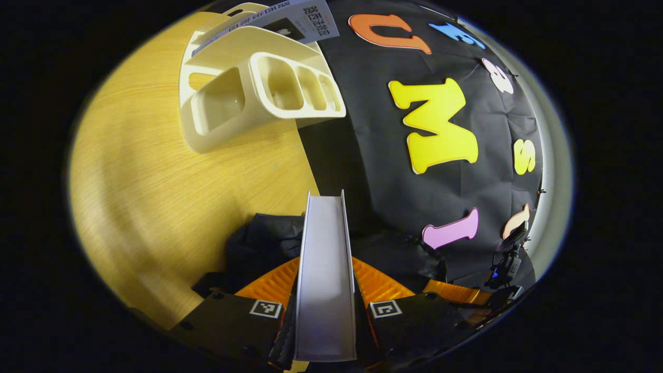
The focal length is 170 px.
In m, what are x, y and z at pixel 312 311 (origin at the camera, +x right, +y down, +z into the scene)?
(-0.011, 0.088, 0.076)

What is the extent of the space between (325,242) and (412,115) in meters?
0.504

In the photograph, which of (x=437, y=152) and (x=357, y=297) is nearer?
(x=357, y=297)

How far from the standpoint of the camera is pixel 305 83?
22.2cm

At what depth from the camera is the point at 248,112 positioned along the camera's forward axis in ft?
0.439

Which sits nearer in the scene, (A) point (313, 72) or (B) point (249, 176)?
(A) point (313, 72)

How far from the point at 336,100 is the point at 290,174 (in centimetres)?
24.5

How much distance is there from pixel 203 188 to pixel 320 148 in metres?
0.380

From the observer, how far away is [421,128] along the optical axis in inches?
17.57

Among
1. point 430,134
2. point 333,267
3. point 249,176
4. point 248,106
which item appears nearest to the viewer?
point 333,267

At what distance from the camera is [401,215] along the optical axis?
54.5 centimetres

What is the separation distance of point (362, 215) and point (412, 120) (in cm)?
40.0

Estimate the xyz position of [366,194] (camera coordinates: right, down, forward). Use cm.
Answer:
(11.6, 2.8, 54.0)

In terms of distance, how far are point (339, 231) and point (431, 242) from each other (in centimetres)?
60.1

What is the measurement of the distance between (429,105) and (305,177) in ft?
1.581

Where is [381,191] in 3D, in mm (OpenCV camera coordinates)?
(163, 16, 530)

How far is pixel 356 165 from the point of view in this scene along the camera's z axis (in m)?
0.513

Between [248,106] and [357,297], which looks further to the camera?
[248,106]

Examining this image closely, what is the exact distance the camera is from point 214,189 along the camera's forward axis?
213 millimetres

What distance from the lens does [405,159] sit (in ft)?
1.605

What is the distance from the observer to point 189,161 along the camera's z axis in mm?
167

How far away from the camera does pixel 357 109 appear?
17.77 inches

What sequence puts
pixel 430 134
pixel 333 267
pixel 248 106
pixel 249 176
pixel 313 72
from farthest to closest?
pixel 430 134 → pixel 249 176 → pixel 313 72 → pixel 248 106 → pixel 333 267
